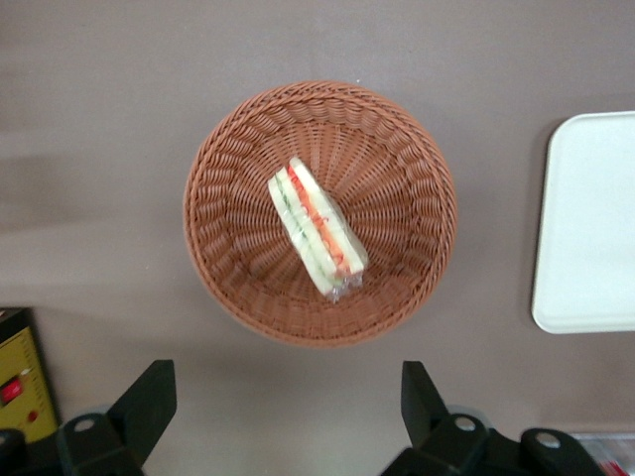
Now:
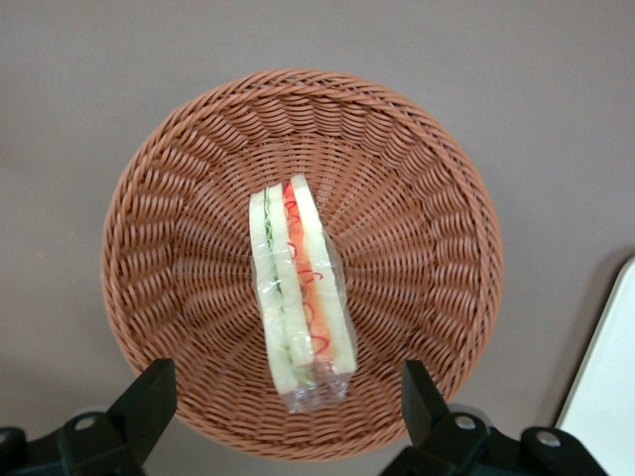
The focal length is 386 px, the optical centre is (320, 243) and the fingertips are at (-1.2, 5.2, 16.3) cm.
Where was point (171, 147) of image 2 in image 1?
[206, 169]
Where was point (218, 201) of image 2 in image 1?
[248, 192]
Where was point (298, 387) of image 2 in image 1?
[333, 287]
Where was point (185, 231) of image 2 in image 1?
[233, 220]
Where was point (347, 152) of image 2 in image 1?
[321, 128]
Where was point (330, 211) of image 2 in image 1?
[323, 174]
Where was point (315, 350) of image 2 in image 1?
[336, 263]
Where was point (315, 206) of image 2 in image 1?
[311, 175]
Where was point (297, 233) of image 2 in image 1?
[304, 197]
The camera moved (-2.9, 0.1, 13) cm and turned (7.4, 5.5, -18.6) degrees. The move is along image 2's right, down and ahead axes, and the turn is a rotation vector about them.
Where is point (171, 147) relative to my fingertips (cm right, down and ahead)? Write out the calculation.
Match in image 1: (206, 169)
Lens distortion: small
With the camera's turn undone = (206, 169) rotated by (-7.4, -5.5, 18.6) degrees = (190, 179)
Shift in y = 179 - 147 = 32 px
Pixels from centre = 179 - 243 = -64 px
Depth = (focal length * move down - pixels from centre * move ahead) / shift = (386 * 0.1 - (-64) * 13) / 32 = (38.6 - (-832)) / 32 = 870.6 / 32 = 27.2 cm
Right of the camera = (x - centre x) * depth / focal length = (171 - 320) * 27.2 / 386 = -10.5 cm
Down from the camera = (y - centre y) * depth / focal length = (147 - 243) * 27.2 / 386 = -6.8 cm
From the fingertips = (right, down, depth) - fingertips = (-10.5, -6.8, 27.2) - (-1.2, 5.2, 16.3) = (-9.3, -12.0, 10.9) cm
If I closed now, would that point be between the fingertips? no
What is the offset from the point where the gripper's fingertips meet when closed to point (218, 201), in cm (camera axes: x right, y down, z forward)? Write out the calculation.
Match in image 1: (248, 192)
Lens distortion: small
With the camera's turn undone = (248, 192) rotated by (-7.4, -5.5, 18.6) degrees = (223, 214)
Shift in y = 214 - 201 = 13 px
Pixels from centre = 214 - 243 = -29 px
Depth = (focal length * move down - pixels from centre * move ahead) / shift = (386 * 0.1 - (-29) * 13) / 13 = (38.6 - (-377)) / 13 = 415.6 / 13 = 32.0 cm
Right of the camera = (x - centre x) * depth / focal length = (218 - 320) * 32.0 / 386 = -8.5 cm
Down from the camera = (y - centre y) * depth / focal length = (201 - 243) * 32.0 / 386 = -3.5 cm
From the fingertips = (right, down, depth) - fingertips = (-8.5, -3.5, 32.0) - (-1.2, 5.2, 16.3) = (-7.3, -8.7, 15.7) cm
If I closed now, would that point be between the fingertips? no
